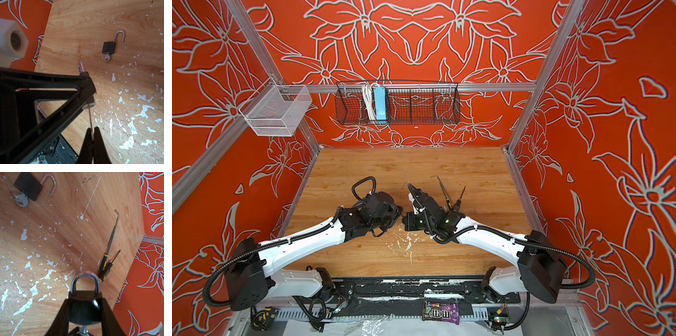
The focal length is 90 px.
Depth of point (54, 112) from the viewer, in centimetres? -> 6.5 cm
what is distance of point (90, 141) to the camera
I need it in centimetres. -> 7.4 cm
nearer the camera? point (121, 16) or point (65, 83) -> Point (65, 83)
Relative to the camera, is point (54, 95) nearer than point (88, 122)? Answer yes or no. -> Yes
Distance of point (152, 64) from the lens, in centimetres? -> 16.8 cm
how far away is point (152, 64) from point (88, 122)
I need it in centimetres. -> 20.6 cm
